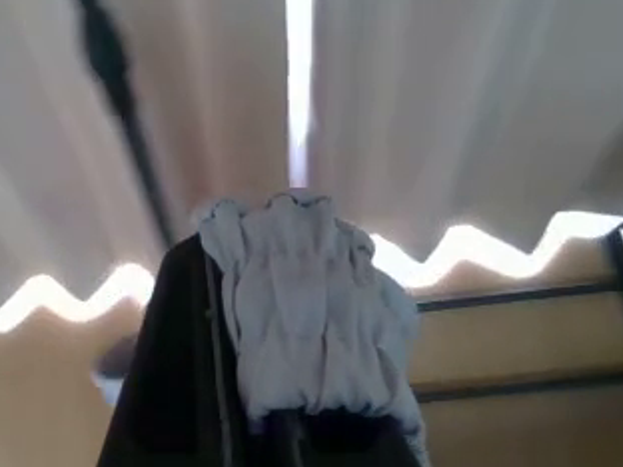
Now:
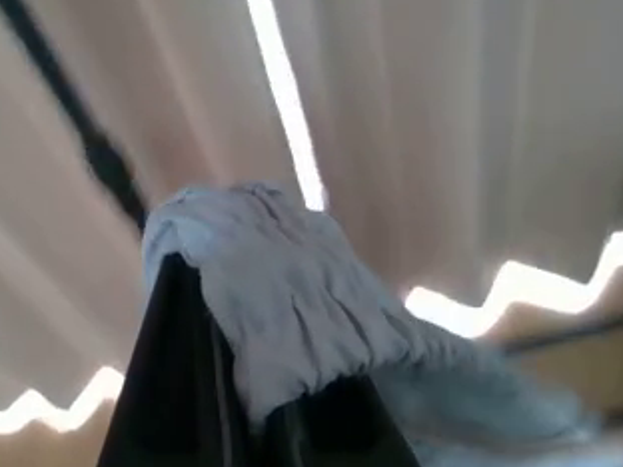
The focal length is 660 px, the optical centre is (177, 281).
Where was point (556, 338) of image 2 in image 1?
[488, 298]
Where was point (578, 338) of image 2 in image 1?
[508, 301]
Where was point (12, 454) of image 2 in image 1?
out of view
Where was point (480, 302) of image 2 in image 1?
[430, 256]
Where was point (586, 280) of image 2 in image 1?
[529, 250]
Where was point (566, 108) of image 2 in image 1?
[569, 75]
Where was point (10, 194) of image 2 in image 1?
out of view
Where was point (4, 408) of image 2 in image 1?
out of view
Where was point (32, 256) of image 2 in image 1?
out of view
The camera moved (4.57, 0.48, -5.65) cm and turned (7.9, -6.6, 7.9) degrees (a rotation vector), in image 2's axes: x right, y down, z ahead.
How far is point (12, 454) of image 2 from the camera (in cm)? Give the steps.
Match in image 1: out of view, so can't triangulate
Depth ≈ 142.8 cm
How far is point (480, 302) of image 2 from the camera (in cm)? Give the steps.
Match in image 1: (430, 256)
Lens distortion: small
Corrected for the turn = (430, 256) rotated by (-7.9, 6.6, -7.9) degrees = (522, 306)
Disparity in x = 522 - 480 = 42 px
Pixels from centre = 522 - 177 = 345 px
Depth = (focal length * move right - pixels from centre * move ahead) / disparity = (660 * 4.57 - 345 * (-5.65)) / 42 = (3016.2 - (-1949.25)) / 42 = 4965.45 / 42 = 118.2 cm
